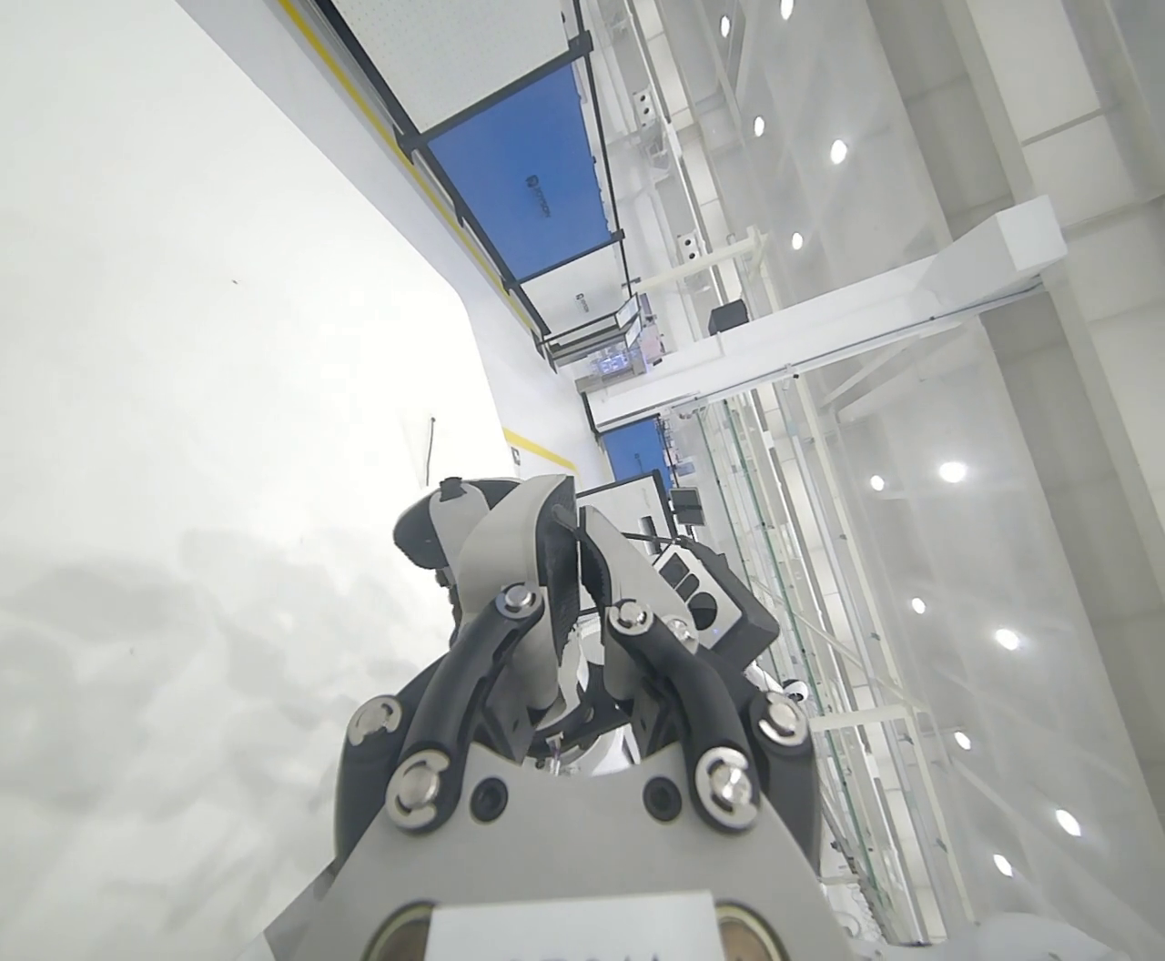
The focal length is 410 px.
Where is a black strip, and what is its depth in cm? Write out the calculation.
Position in the image: (580, 45)
Endpoints: (405, 150), (591, 39)
Size in pixels = √((591 - 405)² + (150 - 39)²) = 217 px
Physical size ≈ 95.6 cm
Distance from the camera = focal length · physical size / size in pixels = 410 · 95.6 / 217 = 180.6 cm
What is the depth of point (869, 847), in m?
4.18
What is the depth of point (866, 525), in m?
4.13
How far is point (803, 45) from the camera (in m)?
3.02
